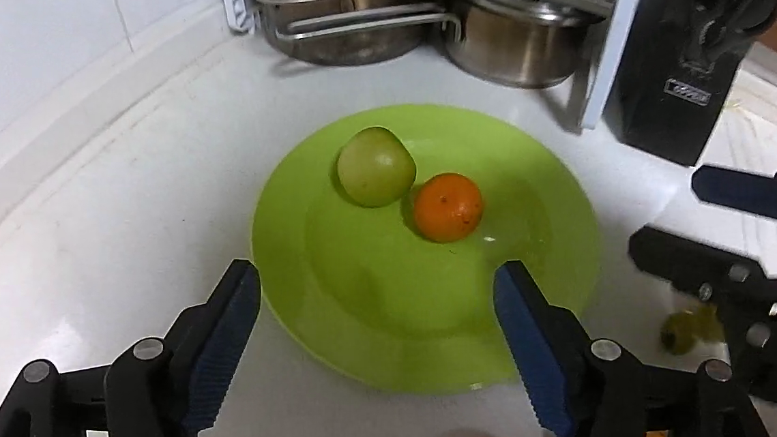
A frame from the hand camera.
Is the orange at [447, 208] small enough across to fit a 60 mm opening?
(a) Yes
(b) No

(a)

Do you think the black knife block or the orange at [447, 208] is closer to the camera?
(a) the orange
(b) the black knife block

(a)

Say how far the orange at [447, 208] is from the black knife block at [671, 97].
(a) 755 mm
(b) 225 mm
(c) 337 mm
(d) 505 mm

(b)

